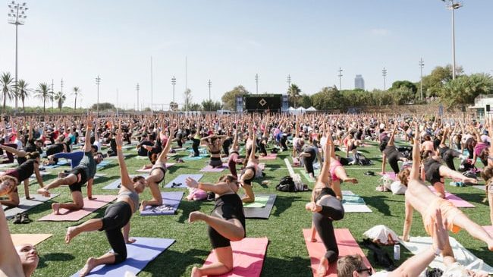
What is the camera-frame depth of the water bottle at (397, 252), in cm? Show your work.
Edges: (396, 244), (396, 260)
Physical size parallel to the image plane ≈ 25.8 cm
Size in pixels = 260 - 244 = 16 px
Focal length ≈ 340 px
Distance = focal length * physical size / size in pixels = 340 * 25.8 / 16 = 548.2 cm
